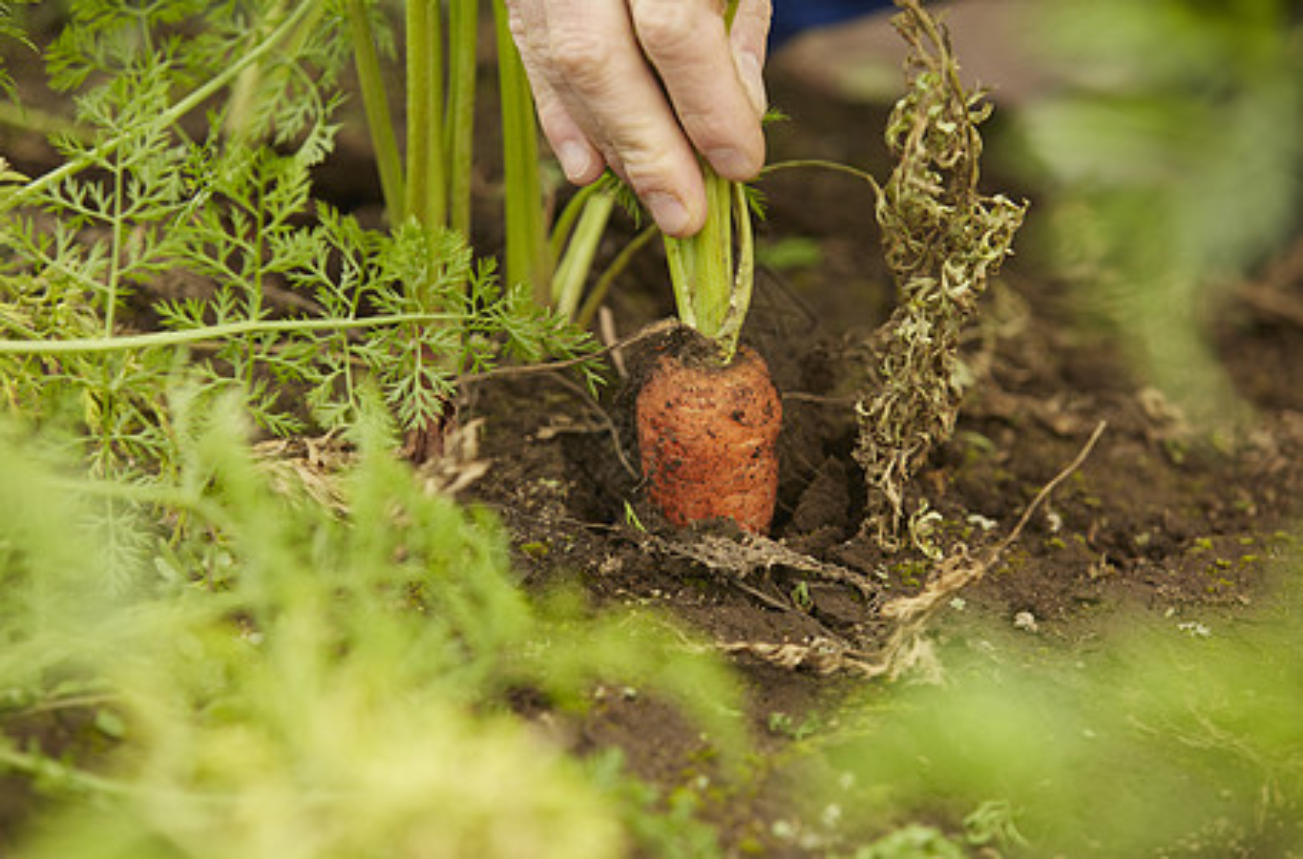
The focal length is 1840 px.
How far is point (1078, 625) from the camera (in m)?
0.45
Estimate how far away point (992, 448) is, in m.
0.53
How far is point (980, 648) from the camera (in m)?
0.44
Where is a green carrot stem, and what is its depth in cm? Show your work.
Position in the image: (714, 267)
Edges: (717, 176), (723, 356)
Apparent size = sqrt((723 - 717)^2 + (356 - 176)^2) = 180 px
Actual size ≈ 4.5 cm
Distance from the camera = focal length * actual size / apparent size = 1840 * 4.5 / 180 = 46.0 cm
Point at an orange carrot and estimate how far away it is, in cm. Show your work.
Position in the image: (711, 439)
Edges: (691, 359), (725, 516)
Apparent size = sqrt((725 - 691)^2 + (516 - 359)^2) = 161 px
Actual size ≈ 4.1 cm
Distance from the camera = focal length * actual size / apparent size = 1840 * 4.1 / 161 = 46.9 cm
